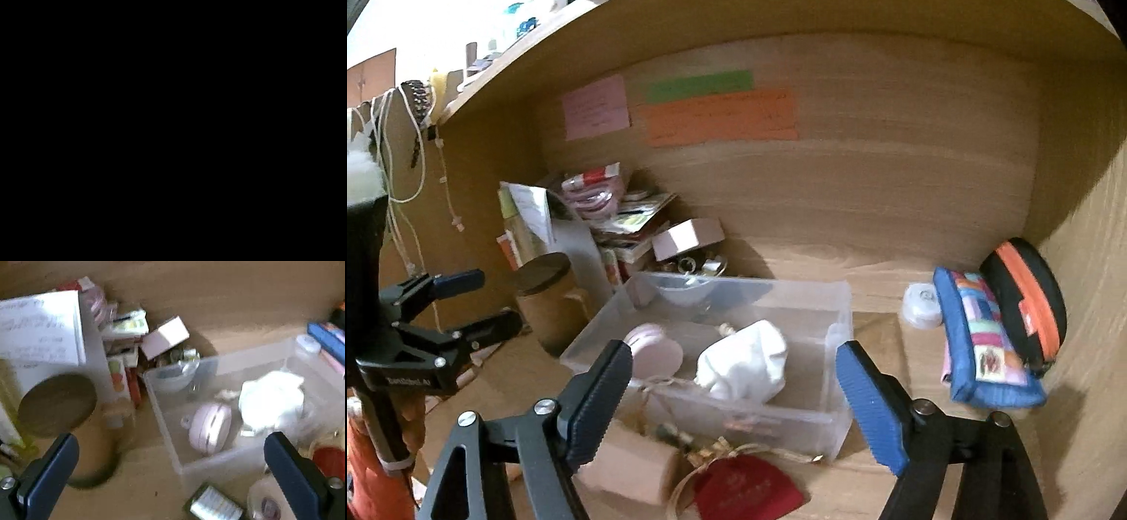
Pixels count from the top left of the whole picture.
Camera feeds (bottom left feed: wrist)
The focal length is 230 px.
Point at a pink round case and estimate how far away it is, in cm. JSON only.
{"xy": [210, 429], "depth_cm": 24.3}
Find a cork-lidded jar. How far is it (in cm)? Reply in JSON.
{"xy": [57, 405], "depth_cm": 20.1}
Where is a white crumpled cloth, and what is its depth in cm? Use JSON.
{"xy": [271, 399], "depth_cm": 27.9}
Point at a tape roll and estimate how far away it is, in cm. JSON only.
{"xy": [271, 507], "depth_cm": 17.0}
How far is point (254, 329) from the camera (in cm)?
43.8
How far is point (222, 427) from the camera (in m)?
0.24
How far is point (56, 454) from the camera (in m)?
0.08
